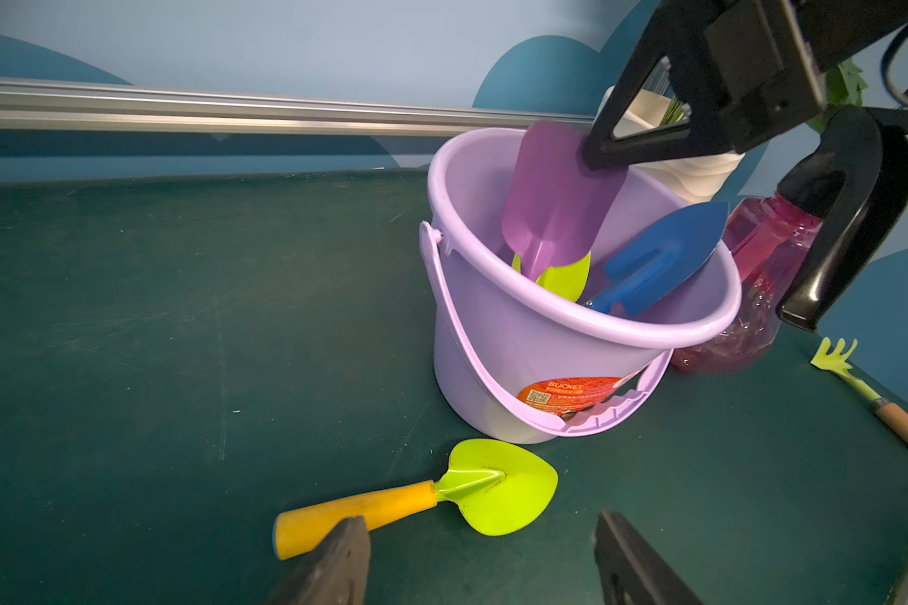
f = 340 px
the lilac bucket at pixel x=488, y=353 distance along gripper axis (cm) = 11.2
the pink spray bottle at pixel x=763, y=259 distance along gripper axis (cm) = 23.7
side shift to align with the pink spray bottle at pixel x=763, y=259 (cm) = right by 25.3
